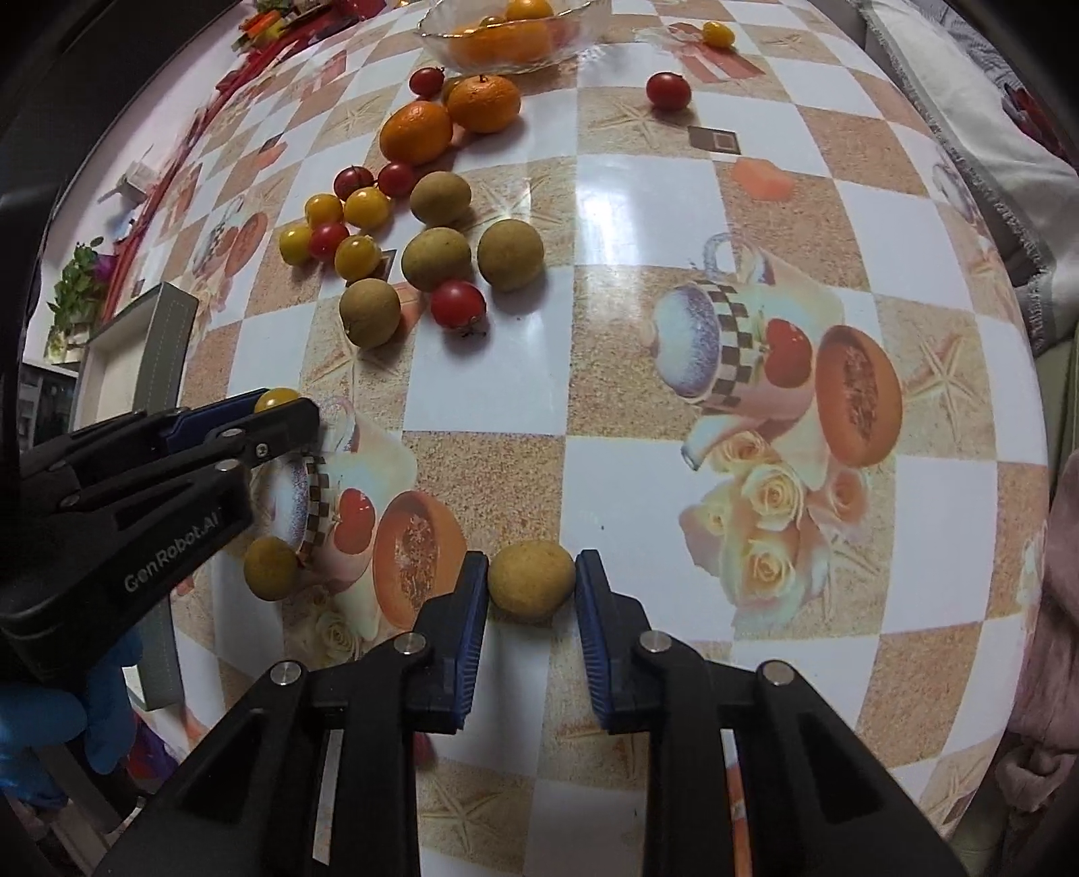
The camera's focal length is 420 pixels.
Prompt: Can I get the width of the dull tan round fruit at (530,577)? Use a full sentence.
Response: Side to side, the width of the dull tan round fruit at (530,577) is about 2.3 cm.

